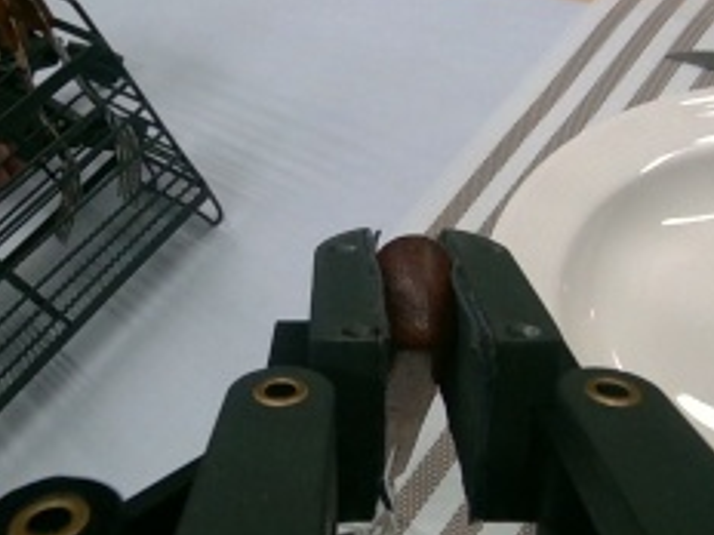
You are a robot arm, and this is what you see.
The point at (140, 299) is how far from the camera (millimeters)? A rough figure will do. Just the number. 361
The point at (78, 435) — depth (millimeters)? A rough figure will do. Just the number. 322
nearer the camera? the point at (626, 238) or the point at (186, 10) point at (626, 238)
does the camera sit more than 600mm from the point at (284, 164)
Return a boolean. false
Which object, the point at (333, 198) or the point at (709, 262), has more distance to the camera? point at (333, 198)
